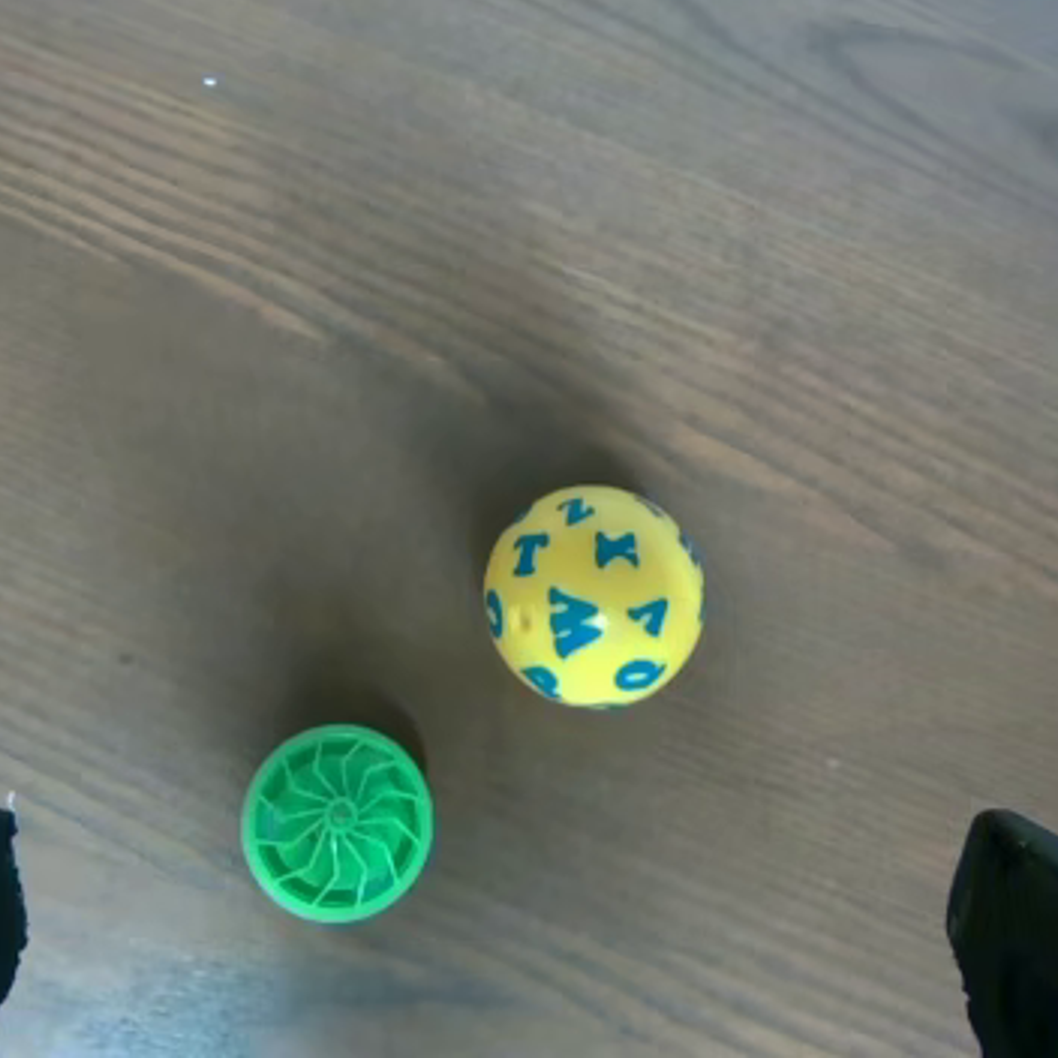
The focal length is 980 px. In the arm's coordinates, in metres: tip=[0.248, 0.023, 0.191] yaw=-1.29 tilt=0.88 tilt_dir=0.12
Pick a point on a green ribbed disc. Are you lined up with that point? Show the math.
Green ribbed disc: at (335, 831)
Spot straight below the gripper: (343, 913)
Error right in the image ≈ -0.004 m
Error up in the image ≈ 0.021 m
Image right, in the arm's axes = (cos(yaw), sin(yaw)) = (cos(-1.29), sin(-1.29)) = (0.277, -0.961)
Image up, in the arm's axes = (-sin(yaw), cos(yaw)) = (0.961, 0.277)
Move = error right × image right + error up × image up = -0.004 × (0.277, -0.961) + 0.021 × (0.961, 0.277) = (0.019, 0.010) m
Target = tip + move = (0.248, 0.023) + (0.019, 0.010) = (0.267, 0.033) m
Length of the move = √(0.019² + 0.010²) = 0.021 m
Lined up (within 0.02 m)? 0.021 ≥ 0.02, so no
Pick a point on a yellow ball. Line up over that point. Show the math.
Yellow ball: at (596, 581)
Spot straight below the gripper: (343, 913)
Error right in the image ≈ 0.059 m
Error up in the image ≈ 0.083 m
Image right, in the arm's axes = (cos(yaw), sin(yaw)) = (cos(-1.29), sin(-1.29)) = (0.277, -0.961)
Image up, in the arm's axes = (-sin(yaw), cos(yaw)) = (0.961, 0.277)
Move = error right × image right + error up × image up = 0.059 × (0.277, -0.961) + 0.083 × (0.961, 0.277) = (0.096, -0.034) m
Target = tip + move = (0.248, 0.023) + (0.096, -0.034) = (0.344, -0.011) m
Length of the move = √(0.096² + (-0.034)²) = 0.102 m
Lined up before moving (within 0.02 m)? 0.102 ≥ 0.02, so no
